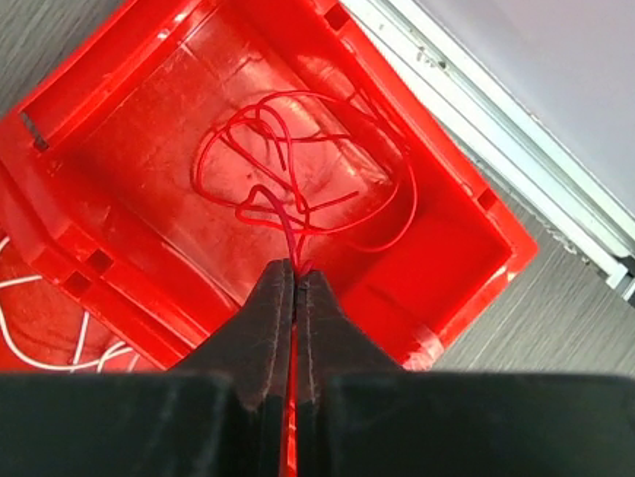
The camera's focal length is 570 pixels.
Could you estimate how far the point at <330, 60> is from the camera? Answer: 21.0 cm
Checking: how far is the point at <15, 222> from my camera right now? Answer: 18.2 cm
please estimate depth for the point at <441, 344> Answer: 22.7 cm
